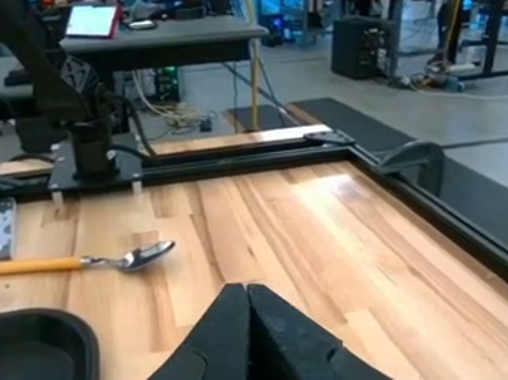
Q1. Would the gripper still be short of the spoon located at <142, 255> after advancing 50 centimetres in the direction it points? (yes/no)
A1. No.

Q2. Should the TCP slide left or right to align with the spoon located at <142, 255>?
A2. Left.

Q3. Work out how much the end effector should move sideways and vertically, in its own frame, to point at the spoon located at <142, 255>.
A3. 7.1 centimetres left and 14.8 centimetres down.

